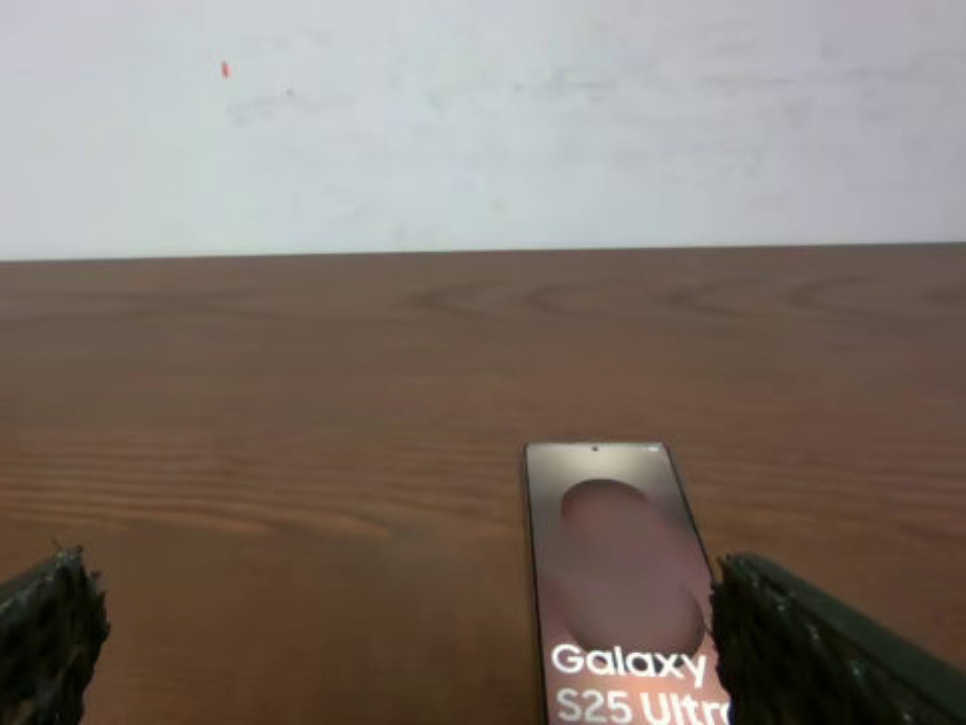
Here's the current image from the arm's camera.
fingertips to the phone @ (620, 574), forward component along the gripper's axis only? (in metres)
0.148 metres from the fingertips.
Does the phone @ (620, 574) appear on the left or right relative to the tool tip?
For the phone @ (620, 574), it's right.
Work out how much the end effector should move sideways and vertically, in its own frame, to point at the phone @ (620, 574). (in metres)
Move the gripper 0.102 metres to the right and 0.139 metres down.
